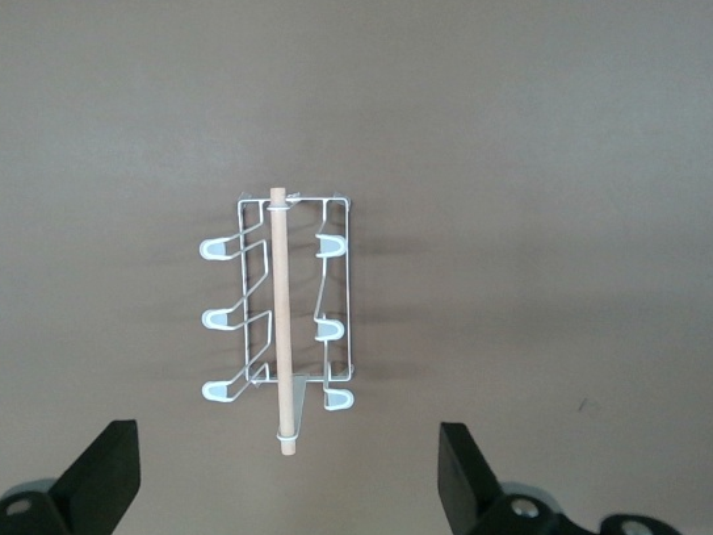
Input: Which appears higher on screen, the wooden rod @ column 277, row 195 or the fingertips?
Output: the wooden rod @ column 277, row 195
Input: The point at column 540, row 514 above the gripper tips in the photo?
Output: no
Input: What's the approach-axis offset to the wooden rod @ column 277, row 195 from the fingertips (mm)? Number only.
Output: 288
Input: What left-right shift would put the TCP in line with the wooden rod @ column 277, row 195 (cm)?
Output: left 2.7
